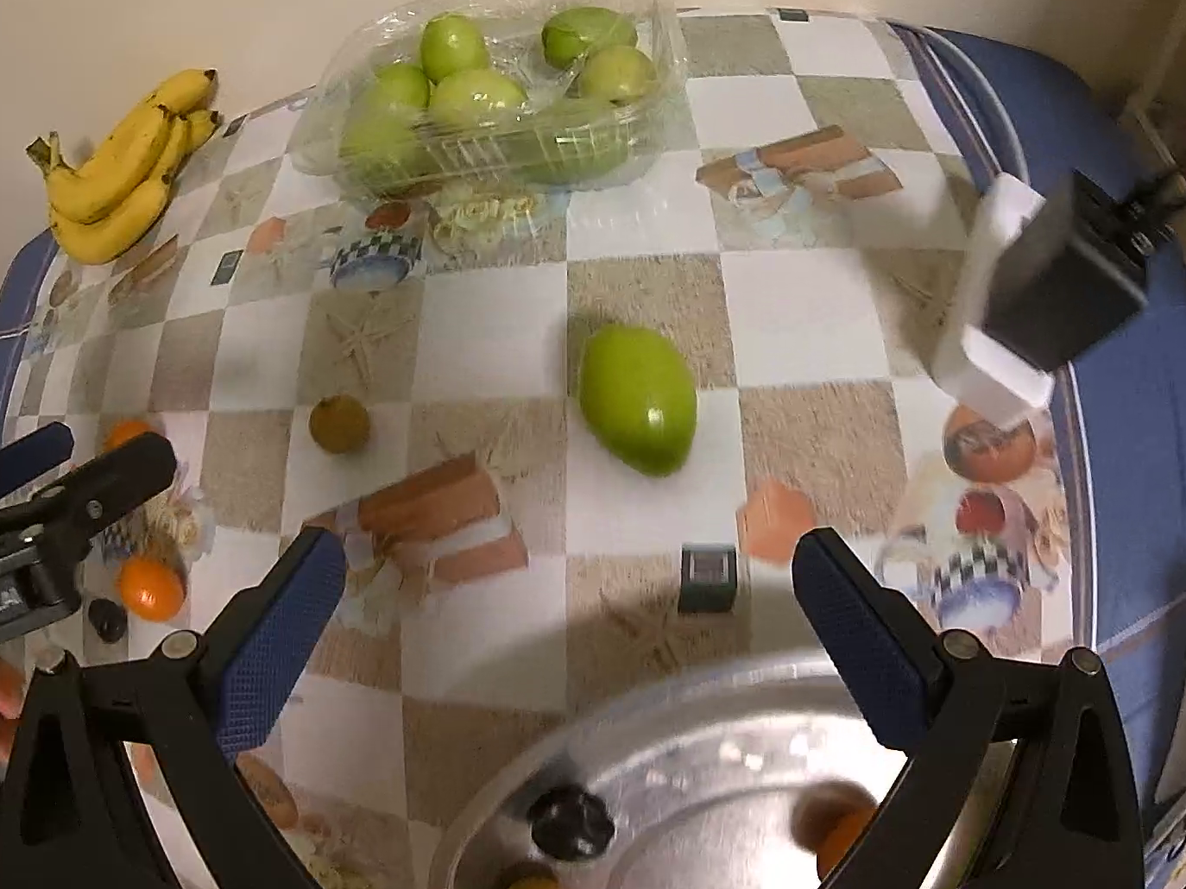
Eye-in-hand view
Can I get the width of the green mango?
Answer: approx. 41 mm
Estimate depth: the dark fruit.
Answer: approx. 135 mm
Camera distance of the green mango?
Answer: approx. 170 mm
